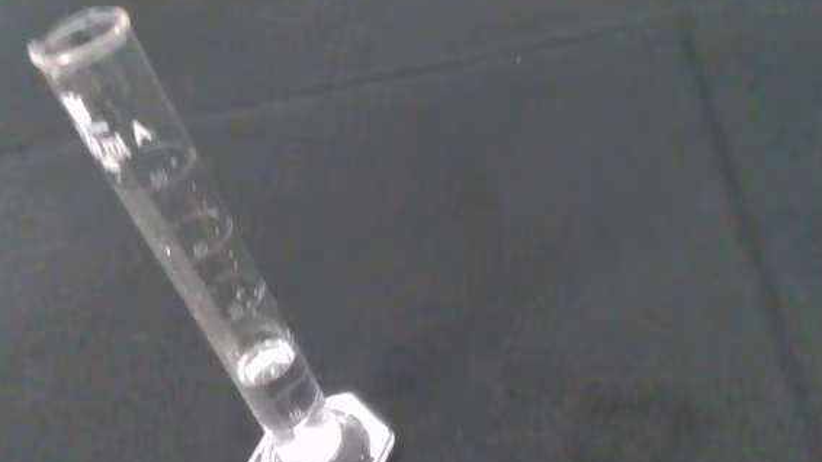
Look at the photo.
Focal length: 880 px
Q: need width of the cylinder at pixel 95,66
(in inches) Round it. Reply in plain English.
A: A gripper closing on the cylinder at pixel 95,66 needs an opening of about 1 inch.
